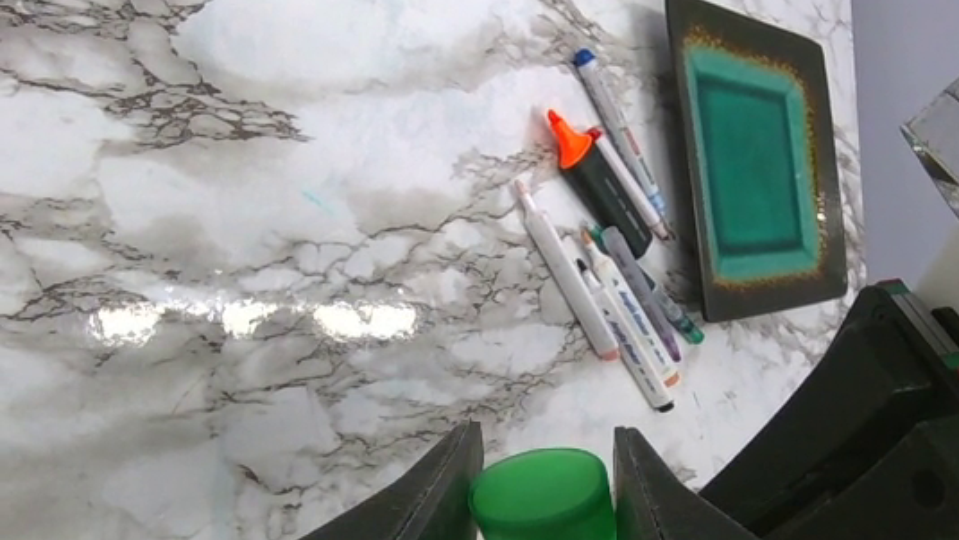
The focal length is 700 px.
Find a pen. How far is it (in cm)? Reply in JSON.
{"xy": [587, 69], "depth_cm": 39.3}
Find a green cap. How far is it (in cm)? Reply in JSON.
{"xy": [540, 505], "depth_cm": 12.8}
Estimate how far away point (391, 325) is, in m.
0.307
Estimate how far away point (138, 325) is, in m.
0.238
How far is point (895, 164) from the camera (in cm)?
70.3
